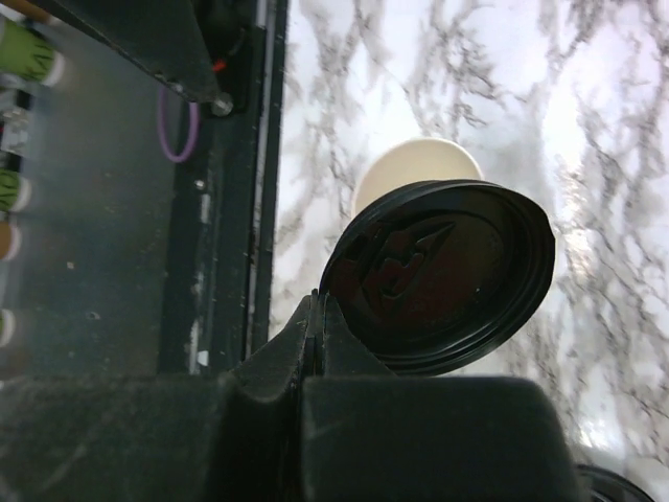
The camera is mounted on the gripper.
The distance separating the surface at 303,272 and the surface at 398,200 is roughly 28.1 cm.
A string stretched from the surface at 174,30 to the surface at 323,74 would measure 31.2 cm.
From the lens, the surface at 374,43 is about 42.4 cm away.
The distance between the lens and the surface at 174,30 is 15.9 cm.
